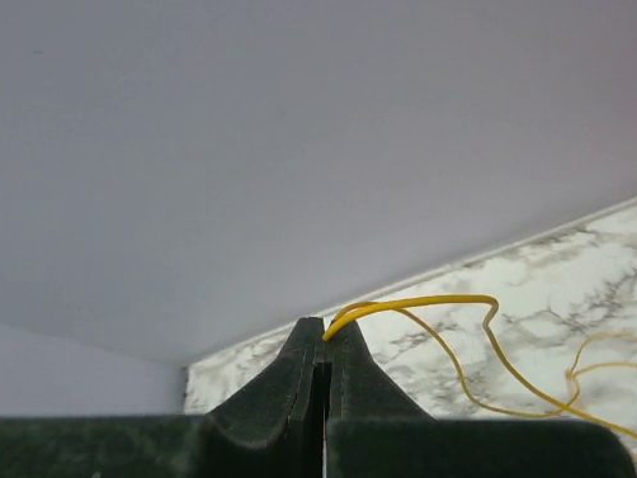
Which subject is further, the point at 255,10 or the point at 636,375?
the point at 636,375

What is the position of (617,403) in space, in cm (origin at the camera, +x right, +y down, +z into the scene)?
(28.8, 15.9, 45.2)

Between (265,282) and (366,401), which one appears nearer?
(366,401)

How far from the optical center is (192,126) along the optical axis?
1.492 feet

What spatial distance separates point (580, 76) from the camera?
0.400 m

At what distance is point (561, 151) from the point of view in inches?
18.70

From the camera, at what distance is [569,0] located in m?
0.345

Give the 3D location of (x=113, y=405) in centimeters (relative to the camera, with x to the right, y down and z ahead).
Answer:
(-36.8, 29.9, 90.2)

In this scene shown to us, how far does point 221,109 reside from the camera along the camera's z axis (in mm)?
438

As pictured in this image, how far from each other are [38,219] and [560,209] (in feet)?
1.945

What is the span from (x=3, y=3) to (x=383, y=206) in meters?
0.369

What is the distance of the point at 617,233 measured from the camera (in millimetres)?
517

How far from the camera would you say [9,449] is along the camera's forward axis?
34 millimetres

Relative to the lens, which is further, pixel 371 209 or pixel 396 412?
pixel 371 209

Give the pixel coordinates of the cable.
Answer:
(424,299)

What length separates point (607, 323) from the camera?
48.8cm

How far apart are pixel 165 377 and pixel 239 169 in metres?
0.643

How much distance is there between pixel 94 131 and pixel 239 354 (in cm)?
52.8
